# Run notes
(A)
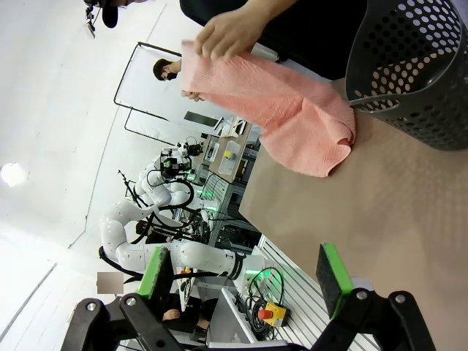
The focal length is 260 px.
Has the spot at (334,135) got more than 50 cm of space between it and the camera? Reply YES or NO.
YES
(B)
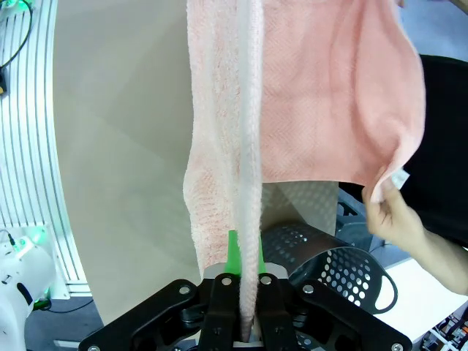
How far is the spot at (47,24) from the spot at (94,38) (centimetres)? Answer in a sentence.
A straight line from the spot at (47,24) to the spot at (94,38) would be 25.9 cm long.
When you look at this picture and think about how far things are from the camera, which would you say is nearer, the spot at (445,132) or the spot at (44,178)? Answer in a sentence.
In the depth comparison of the spot at (445,132) and the spot at (44,178), the closer one is the spot at (445,132).
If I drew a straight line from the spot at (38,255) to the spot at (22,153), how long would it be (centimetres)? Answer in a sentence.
The actual distance between the spot at (38,255) and the spot at (22,153) is close to 27.5 cm.
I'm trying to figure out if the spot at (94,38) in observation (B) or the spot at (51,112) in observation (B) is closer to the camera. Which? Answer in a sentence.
When the spot at (94,38) in observation (B) and the spot at (51,112) in observation (B) are compared by distance to the camera, the closer is the spot at (94,38) in observation (B).
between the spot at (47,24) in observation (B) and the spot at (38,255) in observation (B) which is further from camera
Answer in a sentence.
Of the two, the spot at (47,24) in observation (B) and the spot at (38,255) in observation (B), the farther is the spot at (38,255) in observation (B).
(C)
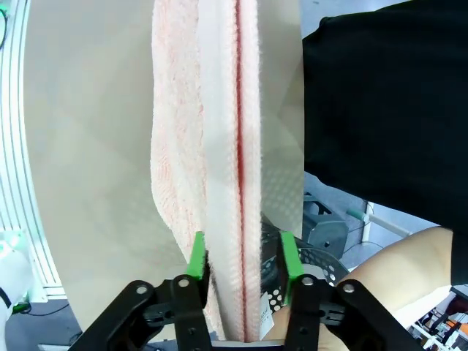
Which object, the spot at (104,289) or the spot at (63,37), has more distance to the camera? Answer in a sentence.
Of the spot at (104,289) and the spot at (63,37), the one farther from the camera is the spot at (104,289).
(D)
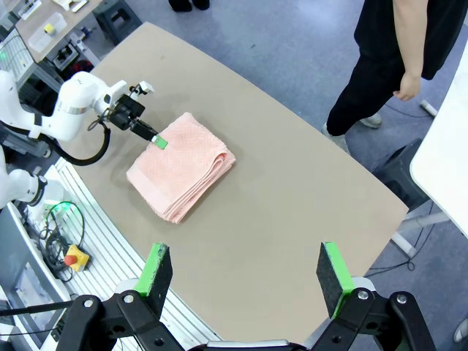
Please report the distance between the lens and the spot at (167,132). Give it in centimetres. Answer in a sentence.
The camera sees the spot at (167,132) at a depth of 71.9 cm.
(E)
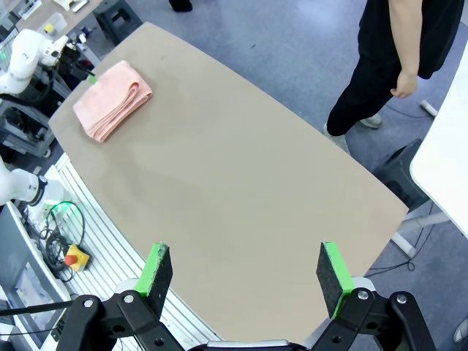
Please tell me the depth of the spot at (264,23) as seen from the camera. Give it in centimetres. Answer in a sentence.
From where the picture was taken, the spot at (264,23) is about 196.7 cm away.
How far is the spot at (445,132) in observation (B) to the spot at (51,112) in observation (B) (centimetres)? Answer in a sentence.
Taking depth into account, the spot at (445,132) in observation (B) and the spot at (51,112) in observation (B) are 82.5 cm apart.
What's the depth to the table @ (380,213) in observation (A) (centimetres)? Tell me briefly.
The table @ (380,213) in observation (A) sits 50.0 cm from the camera.
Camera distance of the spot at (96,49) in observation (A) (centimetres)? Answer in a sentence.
The camera is separated from the spot at (96,49) in observation (A) by 331.5 cm.
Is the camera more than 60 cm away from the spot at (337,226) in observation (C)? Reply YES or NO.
YES
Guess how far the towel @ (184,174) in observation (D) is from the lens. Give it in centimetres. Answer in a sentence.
The towel @ (184,174) in observation (D) appears at a camera distance of 67.9 cm.
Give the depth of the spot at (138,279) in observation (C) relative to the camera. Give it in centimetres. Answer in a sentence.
The depth of the spot at (138,279) in observation (C) is 53.9 cm.
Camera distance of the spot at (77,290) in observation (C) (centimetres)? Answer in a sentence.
The spot at (77,290) in observation (C) lies at roughly 49.9 cm from the camera.
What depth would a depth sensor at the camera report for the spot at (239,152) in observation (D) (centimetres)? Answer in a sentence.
The estimated depth of the spot at (239,152) in observation (D) from the camera is 73.8 cm.
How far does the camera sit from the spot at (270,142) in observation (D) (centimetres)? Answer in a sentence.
The depth of the spot at (270,142) in observation (D) is 73.4 cm.
